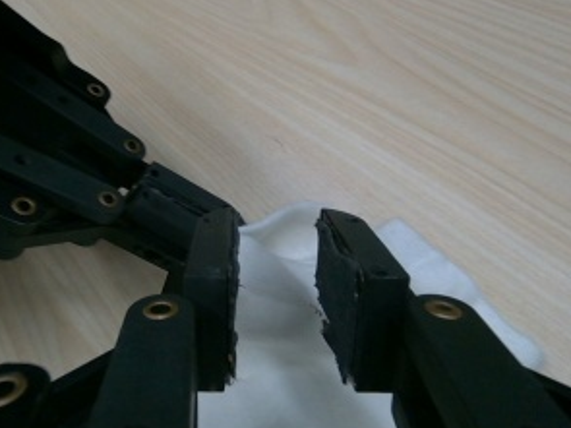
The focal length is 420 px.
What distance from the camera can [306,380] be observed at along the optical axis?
129 mm

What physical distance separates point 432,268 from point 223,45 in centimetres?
15.6

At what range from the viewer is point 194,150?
0.183 meters

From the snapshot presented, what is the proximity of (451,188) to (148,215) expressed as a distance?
113 mm

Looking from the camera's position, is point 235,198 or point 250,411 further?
point 235,198

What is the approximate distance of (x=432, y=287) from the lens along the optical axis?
4.95 inches

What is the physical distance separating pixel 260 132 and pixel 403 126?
0.061 meters

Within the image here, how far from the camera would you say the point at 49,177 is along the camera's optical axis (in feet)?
0.330

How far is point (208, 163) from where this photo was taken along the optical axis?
7.03 inches

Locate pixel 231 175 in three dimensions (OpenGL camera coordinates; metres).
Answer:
(-0.023, 0.016, -0.175)

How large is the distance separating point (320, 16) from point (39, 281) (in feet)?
0.619

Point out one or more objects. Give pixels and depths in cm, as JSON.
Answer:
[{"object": "sock", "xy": [415, 248], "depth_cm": 14.7}]

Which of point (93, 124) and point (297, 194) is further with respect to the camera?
point (297, 194)

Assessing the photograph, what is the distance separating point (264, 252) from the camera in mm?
138

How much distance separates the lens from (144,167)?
130 mm

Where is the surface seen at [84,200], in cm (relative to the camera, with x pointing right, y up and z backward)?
(-5.2, 0.4, -10.4)

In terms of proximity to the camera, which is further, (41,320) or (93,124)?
(41,320)

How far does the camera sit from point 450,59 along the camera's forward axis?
0.205 m
